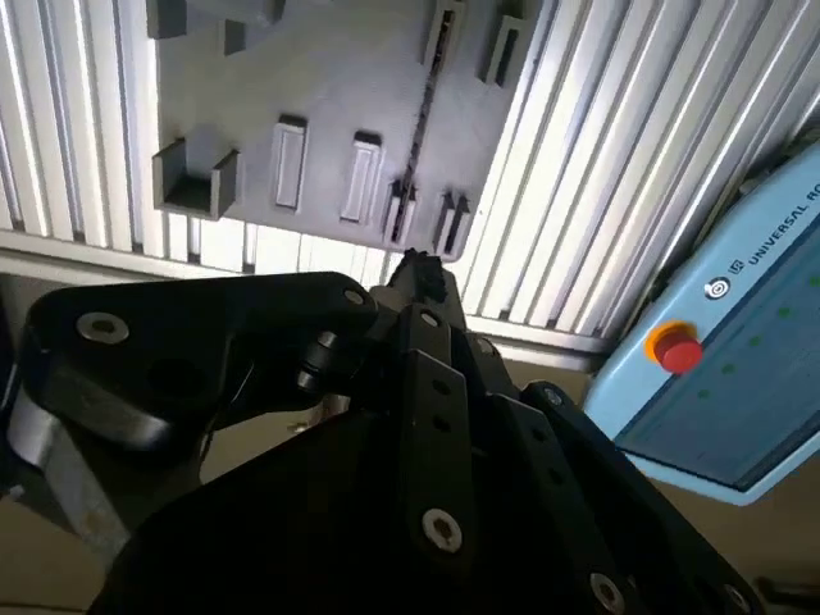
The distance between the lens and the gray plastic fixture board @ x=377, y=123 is 31.3 centimeters.
